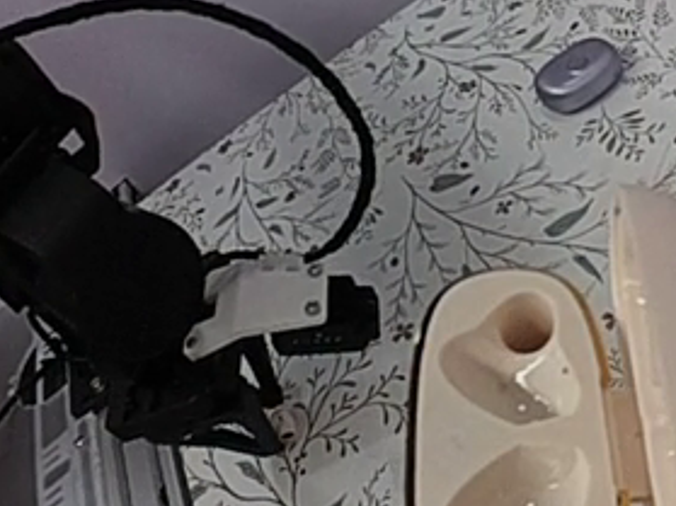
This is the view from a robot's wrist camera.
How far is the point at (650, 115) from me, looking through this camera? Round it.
approx. 49cm
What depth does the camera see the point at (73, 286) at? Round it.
approx. 29cm
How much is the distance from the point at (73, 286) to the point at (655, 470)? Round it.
approx. 26cm
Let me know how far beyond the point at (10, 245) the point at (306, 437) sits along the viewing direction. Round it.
approx. 16cm
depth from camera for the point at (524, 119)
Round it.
approx. 56cm
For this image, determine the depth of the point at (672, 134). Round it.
approx. 47cm
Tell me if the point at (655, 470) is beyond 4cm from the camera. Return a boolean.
true
